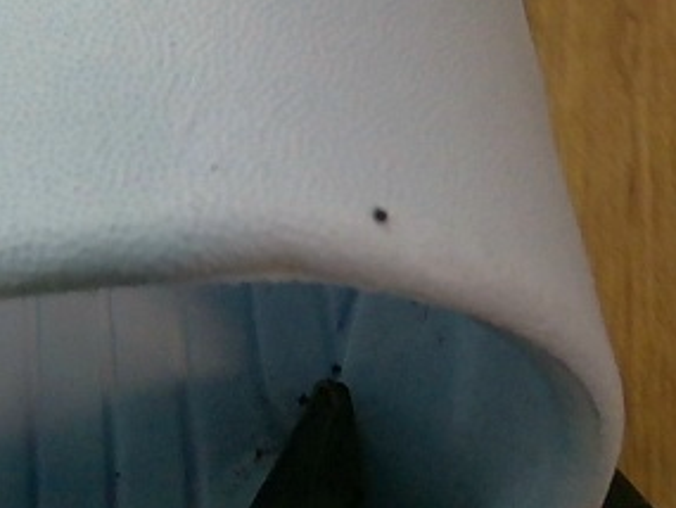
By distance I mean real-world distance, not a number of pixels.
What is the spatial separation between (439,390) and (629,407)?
0.150 ft

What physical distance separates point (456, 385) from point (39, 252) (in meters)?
0.042

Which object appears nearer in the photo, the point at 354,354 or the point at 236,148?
the point at 236,148

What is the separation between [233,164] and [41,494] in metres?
0.060

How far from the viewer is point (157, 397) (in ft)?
0.340

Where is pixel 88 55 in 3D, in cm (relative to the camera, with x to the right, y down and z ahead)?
(-1.6, -1.3, 6.0)

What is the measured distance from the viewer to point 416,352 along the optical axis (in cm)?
9.1

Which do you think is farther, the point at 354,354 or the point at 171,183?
the point at 354,354

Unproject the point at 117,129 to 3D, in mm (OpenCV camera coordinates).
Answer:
(-13, -8, 57)

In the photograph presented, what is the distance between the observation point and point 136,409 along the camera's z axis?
0.339 ft

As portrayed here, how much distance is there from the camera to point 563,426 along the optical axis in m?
0.068

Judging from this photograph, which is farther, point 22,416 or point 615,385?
point 22,416

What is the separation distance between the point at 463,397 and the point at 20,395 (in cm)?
5.0

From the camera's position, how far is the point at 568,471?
0.070 metres

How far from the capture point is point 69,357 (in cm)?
10.4

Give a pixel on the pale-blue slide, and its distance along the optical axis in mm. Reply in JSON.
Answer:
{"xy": [152, 41], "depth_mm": 60}

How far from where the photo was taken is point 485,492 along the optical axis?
3.11 inches

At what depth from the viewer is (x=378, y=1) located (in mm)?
66
